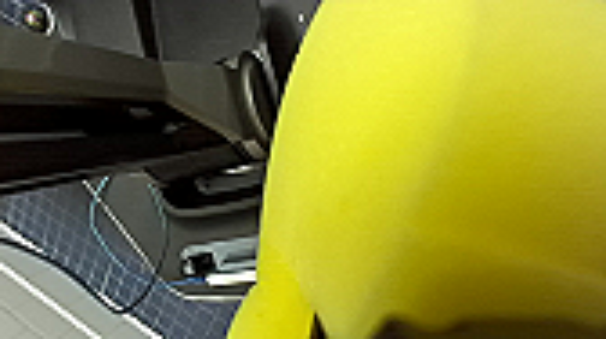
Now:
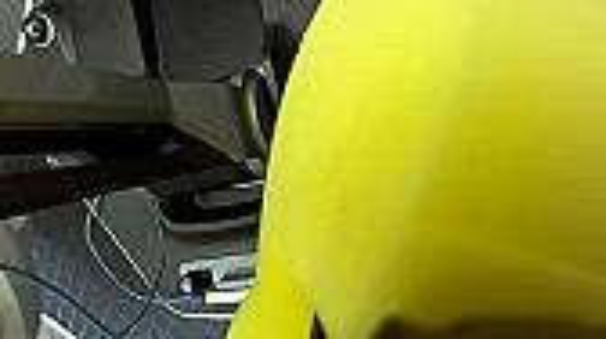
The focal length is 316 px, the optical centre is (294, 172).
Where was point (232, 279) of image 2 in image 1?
[233, 261]
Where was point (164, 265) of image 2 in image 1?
[167, 248]
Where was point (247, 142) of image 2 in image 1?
[243, 124]
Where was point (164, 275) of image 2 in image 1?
[167, 257]
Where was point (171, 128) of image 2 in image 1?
[165, 106]
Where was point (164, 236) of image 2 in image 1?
[167, 221]
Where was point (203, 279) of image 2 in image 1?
[205, 262]
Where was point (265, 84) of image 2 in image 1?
[261, 67]
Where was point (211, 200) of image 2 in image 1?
[211, 185]
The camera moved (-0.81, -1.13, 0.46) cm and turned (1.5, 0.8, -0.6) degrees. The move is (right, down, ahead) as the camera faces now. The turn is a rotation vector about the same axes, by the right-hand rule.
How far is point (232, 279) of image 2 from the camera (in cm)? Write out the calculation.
Match in image 1: (233, 261)
Lens distortion: small
With the camera's turn undone = (233, 261) rotated by (-1.5, -0.8, 0.6) degrees = (227, 270)
Shift in y = 270 - 279 = -9 px, too small to triangulate
Depth: about 40.8 cm
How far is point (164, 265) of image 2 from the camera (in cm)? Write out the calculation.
Match in image 1: (167, 248)
Lens distortion: small
With the camera's turn undone = (167, 248) rotated by (-1.5, -0.8, 0.6) degrees = (160, 256)
Shift in y = 256 - 265 = -9 px, too small to triangulate
Depth: about 46.4 cm
